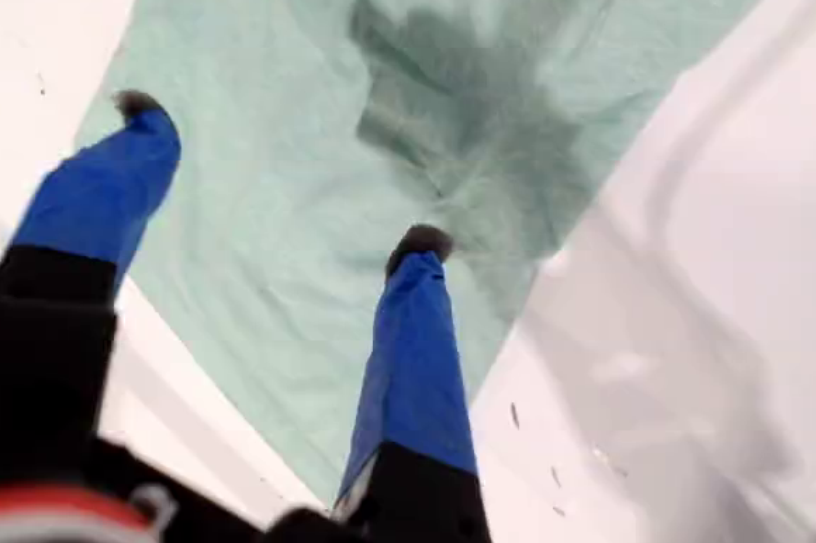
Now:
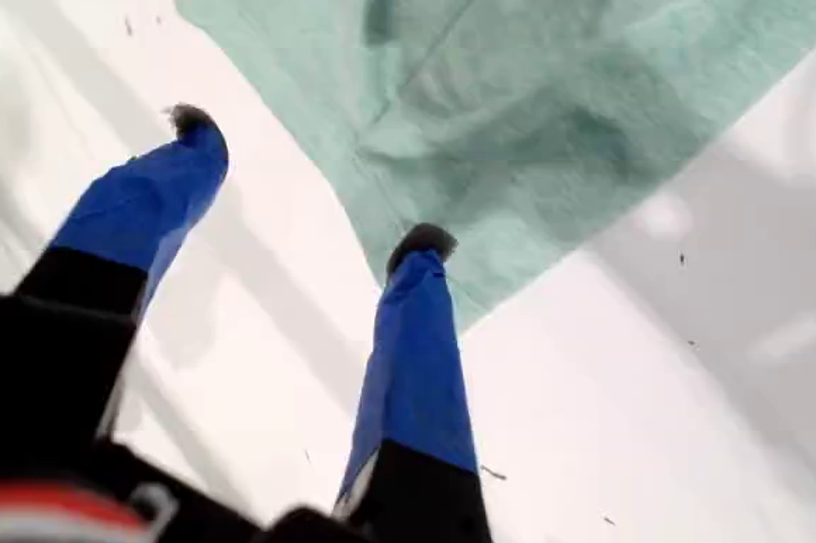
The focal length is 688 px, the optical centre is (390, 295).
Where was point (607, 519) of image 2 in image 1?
hidden
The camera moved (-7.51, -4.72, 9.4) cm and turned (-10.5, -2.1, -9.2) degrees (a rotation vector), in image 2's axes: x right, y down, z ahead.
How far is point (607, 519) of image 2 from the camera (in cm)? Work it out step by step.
In image 1: hidden, so can't triangulate
Estimated depth: about 27.1 cm
